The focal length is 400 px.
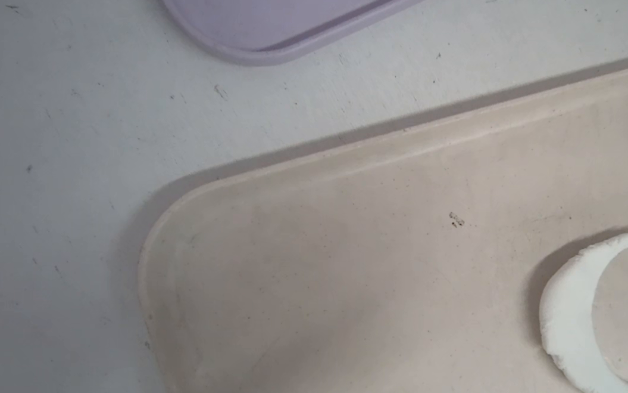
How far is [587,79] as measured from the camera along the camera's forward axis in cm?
19.1

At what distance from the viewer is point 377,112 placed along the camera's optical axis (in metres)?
0.191

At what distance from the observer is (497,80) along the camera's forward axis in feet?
0.640

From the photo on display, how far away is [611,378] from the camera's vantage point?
167mm

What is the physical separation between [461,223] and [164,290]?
13.0 cm

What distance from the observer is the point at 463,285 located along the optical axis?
17.8cm

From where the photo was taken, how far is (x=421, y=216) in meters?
0.183

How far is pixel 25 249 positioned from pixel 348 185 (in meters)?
0.124

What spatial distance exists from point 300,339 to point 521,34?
18.3 centimetres

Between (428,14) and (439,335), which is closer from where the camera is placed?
(439,335)

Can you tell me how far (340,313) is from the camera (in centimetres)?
17.6

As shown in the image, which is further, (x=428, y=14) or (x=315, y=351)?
(x=428, y=14)

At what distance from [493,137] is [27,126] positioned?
19.7cm

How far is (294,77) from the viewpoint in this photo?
193mm

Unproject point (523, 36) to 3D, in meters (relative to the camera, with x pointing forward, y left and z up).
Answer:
(0.200, -0.113, 0.081)

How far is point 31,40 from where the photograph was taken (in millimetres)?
193

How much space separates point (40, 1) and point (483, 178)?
0.199 metres

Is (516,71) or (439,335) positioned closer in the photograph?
(439,335)

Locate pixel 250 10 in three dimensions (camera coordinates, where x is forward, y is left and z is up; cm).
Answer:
(19.3, 2.5, 7.6)

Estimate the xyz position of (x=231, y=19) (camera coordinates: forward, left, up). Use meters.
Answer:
(0.192, 0.033, 0.071)

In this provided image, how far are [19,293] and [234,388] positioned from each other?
0.277 ft
